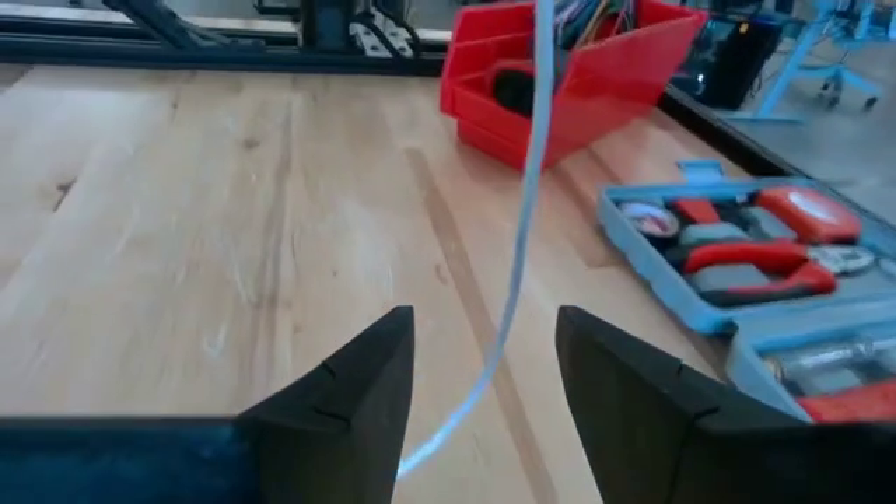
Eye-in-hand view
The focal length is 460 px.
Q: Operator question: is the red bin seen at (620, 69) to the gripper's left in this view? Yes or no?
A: no
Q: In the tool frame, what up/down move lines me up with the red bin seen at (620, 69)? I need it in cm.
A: The TCP, moving up or down in the end effector's frame to center on the red bin seen at (620, 69), needs to go 6.4 cm up.
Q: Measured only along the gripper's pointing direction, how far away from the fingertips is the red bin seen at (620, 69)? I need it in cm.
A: Along the tool axis, the red bin seen at (620, 69) sits beyond the tool tip by 29.2 cm.
